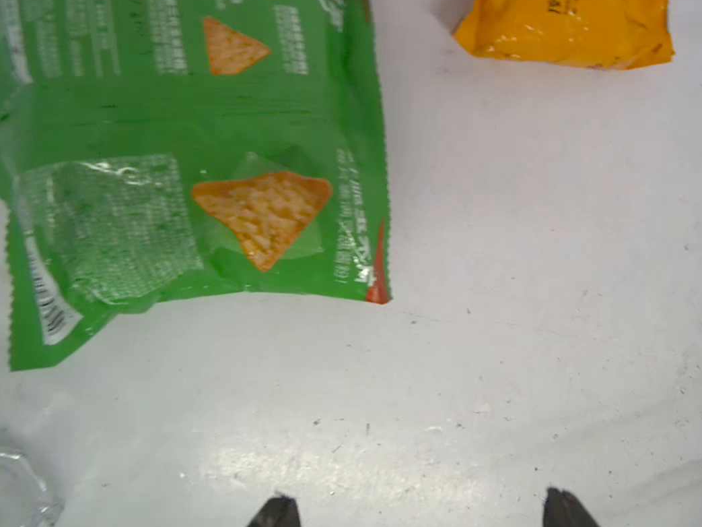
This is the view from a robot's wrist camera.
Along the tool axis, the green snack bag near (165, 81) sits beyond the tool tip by 0.079 m.
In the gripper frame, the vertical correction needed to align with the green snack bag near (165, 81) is 0.070 m up.
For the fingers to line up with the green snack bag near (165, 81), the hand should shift 0.070 m to the left.
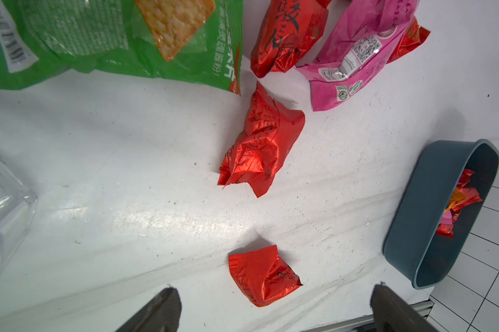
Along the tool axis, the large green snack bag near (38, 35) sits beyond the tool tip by 0.051 m.
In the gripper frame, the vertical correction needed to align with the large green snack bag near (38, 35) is 0.100 m up.
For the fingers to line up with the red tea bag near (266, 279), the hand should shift 0.001 m to the right.
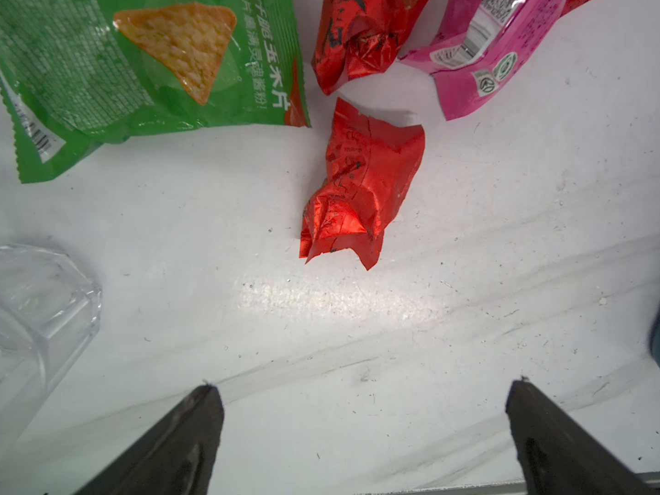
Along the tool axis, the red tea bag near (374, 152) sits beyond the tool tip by 0.094 m.
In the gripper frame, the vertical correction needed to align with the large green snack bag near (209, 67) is 0.083 m up.
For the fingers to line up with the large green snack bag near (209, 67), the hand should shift 0.061 m to the left.
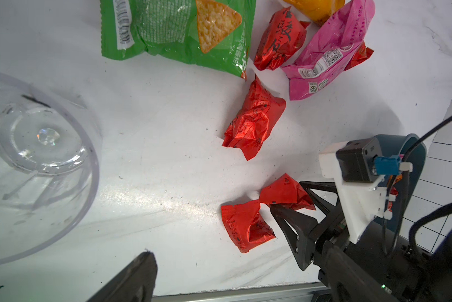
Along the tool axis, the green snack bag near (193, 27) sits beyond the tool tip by 0.121 m.
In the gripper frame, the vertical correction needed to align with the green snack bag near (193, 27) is 0.107 m up.
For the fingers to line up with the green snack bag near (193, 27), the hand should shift 0.033 m to the left.
